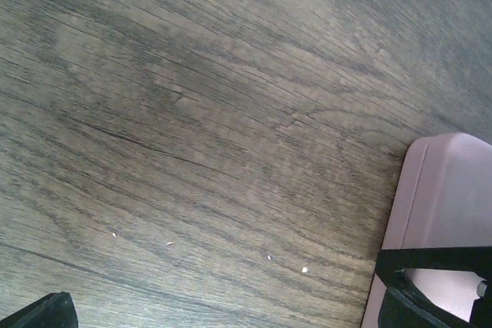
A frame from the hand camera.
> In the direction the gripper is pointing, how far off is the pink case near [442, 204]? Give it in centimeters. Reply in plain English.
8.6 cm or so.
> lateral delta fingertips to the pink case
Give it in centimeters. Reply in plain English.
Approximately 11.7 cm right.
